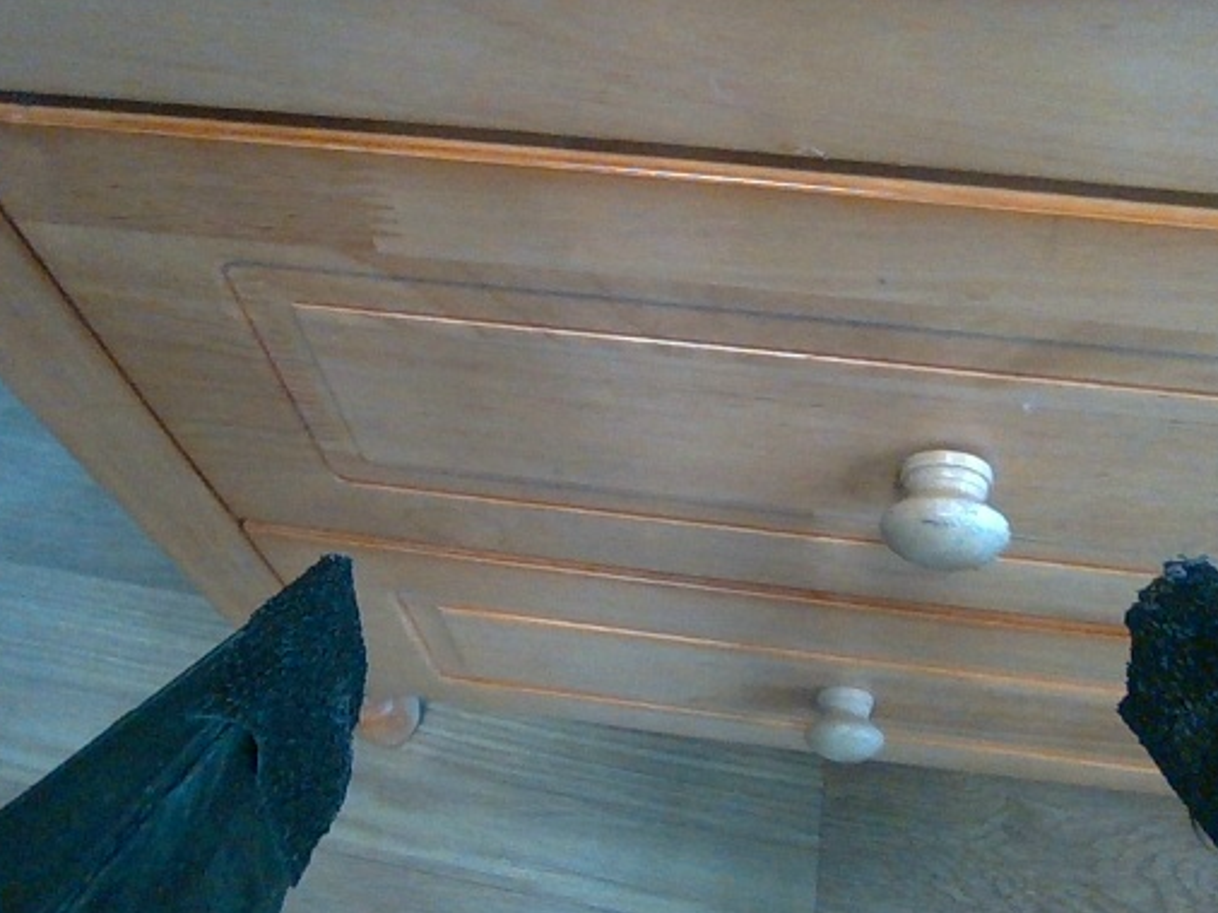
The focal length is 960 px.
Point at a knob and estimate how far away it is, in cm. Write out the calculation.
Pixel: (942, 526)
Edge pixels: (945, 451), (945, 569)
Span in the image = 569 - 451 = 118 px
True span ≈ 2.3 cm
Depth = focal length * true span / span in the image = 960 * 2.3 / 118 = 18.7 cm
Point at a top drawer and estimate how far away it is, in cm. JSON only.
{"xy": [665, 364], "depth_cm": 18.4}
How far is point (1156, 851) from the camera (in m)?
0.450
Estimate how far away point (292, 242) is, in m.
0.171
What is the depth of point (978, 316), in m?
0.160
